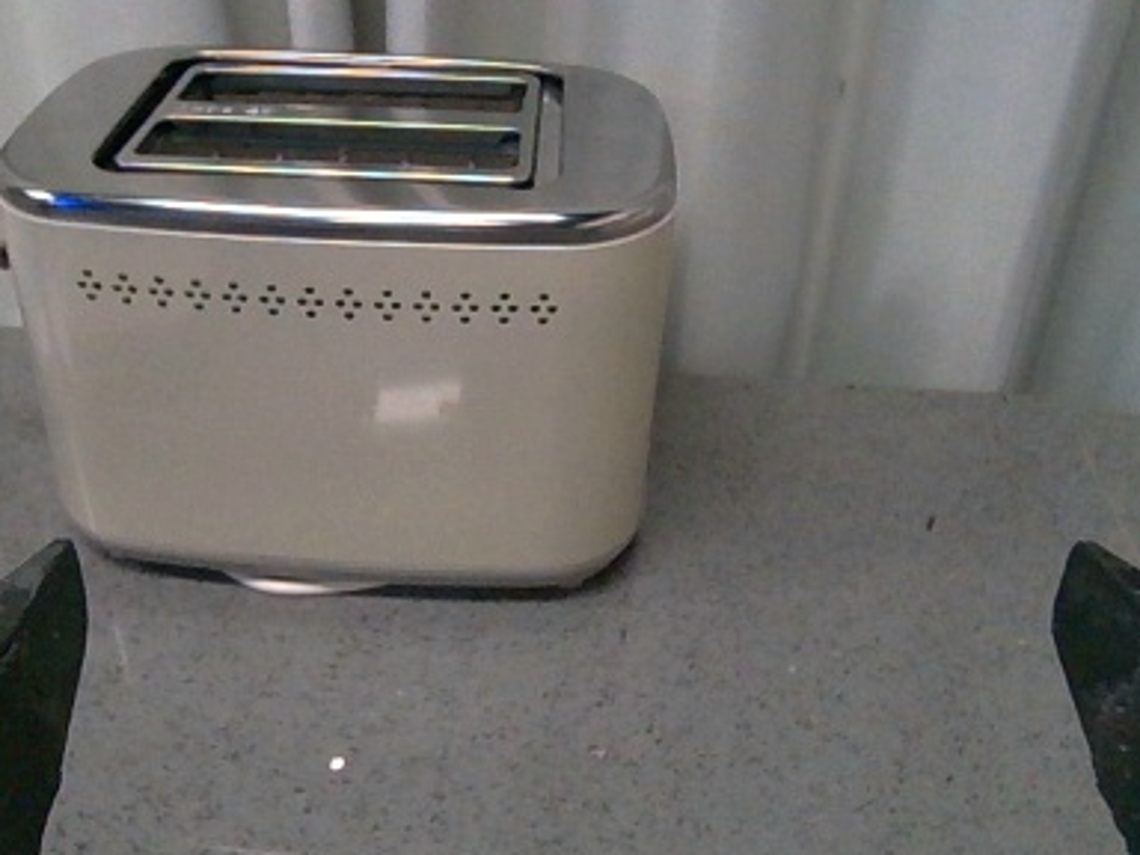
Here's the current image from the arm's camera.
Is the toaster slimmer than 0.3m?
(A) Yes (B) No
A
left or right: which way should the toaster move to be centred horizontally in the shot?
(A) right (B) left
A
